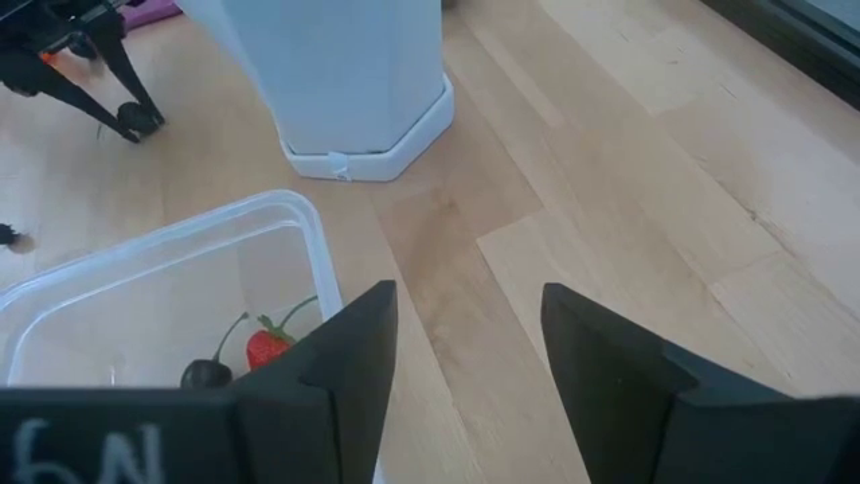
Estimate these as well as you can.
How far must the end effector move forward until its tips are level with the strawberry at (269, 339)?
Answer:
around 100 millimetres
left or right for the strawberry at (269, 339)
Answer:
left
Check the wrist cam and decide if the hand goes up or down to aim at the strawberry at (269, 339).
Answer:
down
